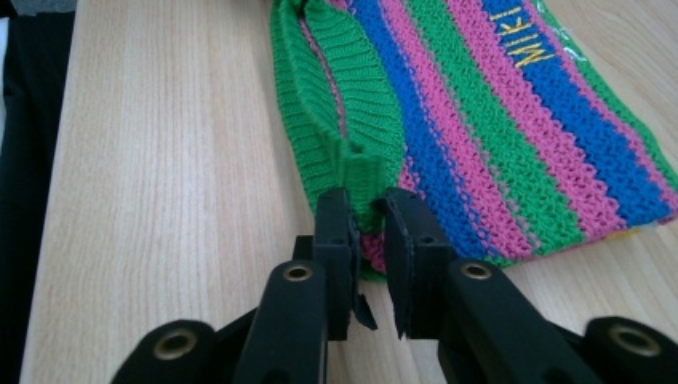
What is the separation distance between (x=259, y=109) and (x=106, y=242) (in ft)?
0.25

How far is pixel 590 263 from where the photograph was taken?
5.03 inches

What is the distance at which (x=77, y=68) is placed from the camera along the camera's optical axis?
0.490 feet

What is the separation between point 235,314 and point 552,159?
0.12 m

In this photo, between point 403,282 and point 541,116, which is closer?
point 403,282

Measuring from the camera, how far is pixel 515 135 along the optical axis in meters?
0.13

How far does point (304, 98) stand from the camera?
0.394 ft

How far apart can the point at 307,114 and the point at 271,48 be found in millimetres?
66

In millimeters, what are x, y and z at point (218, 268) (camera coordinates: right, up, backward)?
(-40, -25, -117)

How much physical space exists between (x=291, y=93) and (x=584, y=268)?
0.413ft

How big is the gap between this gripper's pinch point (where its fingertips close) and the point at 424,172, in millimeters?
24

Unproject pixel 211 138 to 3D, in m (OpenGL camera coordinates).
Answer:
(-0.050, 0.022, -0.139)

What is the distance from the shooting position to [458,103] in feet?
0.45

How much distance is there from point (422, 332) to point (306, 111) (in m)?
0.08

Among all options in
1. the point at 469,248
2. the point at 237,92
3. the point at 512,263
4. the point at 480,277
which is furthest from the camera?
the point at 237,92

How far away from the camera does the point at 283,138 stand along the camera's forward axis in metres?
0.14

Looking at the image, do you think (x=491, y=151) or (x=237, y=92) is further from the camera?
(x=237, y=92)

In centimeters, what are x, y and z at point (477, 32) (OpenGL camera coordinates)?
(6.0, 6.9, -14.8)

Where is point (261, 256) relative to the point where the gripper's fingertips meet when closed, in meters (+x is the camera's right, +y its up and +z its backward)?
(-0.035, -0.014, -0.007)

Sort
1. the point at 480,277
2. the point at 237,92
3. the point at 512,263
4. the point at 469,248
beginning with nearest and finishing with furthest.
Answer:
the point at 480,277 < the point at 469,248 < the point at 512,263 < the point at 237,92

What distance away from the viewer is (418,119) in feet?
0.41

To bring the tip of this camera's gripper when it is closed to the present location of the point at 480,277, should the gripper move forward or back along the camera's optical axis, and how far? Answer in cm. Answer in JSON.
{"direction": "back", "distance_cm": 4.5}

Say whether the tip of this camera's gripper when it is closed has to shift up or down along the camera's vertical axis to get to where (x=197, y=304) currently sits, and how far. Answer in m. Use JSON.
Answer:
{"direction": "down", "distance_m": 0.028}

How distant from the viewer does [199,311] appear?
4.35 inches

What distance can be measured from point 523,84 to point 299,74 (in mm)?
87

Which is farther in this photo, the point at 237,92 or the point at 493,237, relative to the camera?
the point at 237,92

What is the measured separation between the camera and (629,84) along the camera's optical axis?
17.6 cm
